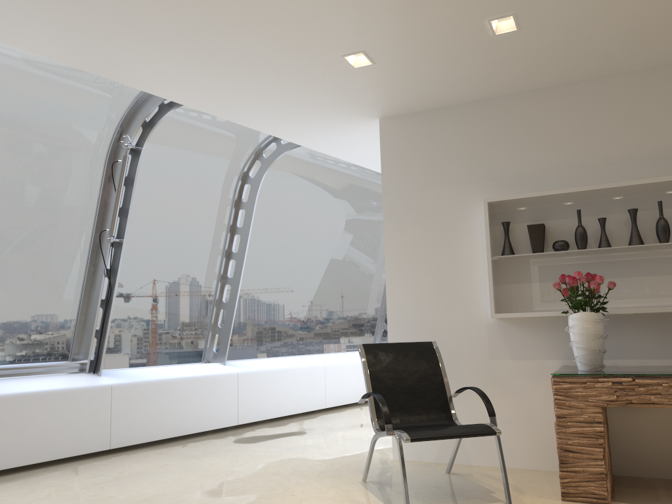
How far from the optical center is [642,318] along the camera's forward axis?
13.4 ft

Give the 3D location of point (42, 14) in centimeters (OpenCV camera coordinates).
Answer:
(-168, -136, 334)

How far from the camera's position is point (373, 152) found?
6114mm

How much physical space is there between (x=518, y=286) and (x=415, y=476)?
158 centimetres

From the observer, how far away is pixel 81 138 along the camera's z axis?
5.23 meters

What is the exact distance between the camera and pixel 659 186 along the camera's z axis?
3995 mm

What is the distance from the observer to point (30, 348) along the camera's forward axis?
524cm

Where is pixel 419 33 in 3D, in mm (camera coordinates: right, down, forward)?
(525, -1381, 3684)

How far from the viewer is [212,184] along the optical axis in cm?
646

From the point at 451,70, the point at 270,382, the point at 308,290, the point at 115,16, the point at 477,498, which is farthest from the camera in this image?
the point at 308,290

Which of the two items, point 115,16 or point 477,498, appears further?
point 477,498

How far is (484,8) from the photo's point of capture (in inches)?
135

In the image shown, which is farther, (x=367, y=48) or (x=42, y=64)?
(x=42, y=64)

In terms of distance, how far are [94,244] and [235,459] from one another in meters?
2.39

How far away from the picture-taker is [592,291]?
377 cm

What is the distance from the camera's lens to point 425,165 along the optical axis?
491 cm

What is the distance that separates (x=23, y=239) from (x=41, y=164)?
669 millimetres

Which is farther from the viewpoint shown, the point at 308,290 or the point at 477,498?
the point at 308,290

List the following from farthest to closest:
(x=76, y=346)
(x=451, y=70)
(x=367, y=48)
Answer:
(x=76, y=346) → (x=451, y=70) → (x=367, y=48)

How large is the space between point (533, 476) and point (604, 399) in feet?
3.19

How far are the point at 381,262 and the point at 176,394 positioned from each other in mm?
4312

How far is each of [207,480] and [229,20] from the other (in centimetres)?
316

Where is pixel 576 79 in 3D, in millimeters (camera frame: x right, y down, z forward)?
(1836, -1315, 4443)
